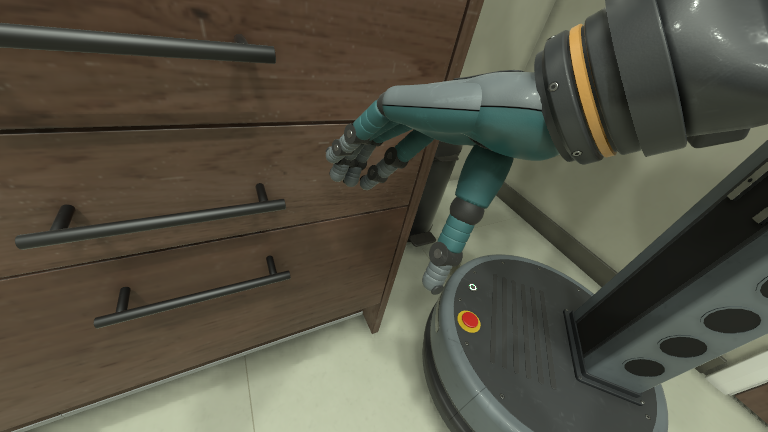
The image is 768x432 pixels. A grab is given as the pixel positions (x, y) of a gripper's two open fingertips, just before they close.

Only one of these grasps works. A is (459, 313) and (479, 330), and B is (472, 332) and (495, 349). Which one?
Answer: A

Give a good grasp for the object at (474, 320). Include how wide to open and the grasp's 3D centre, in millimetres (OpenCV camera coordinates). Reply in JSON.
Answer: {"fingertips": [[457, 312], [481, 331]], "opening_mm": 56, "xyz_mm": [172, 213, 572]}

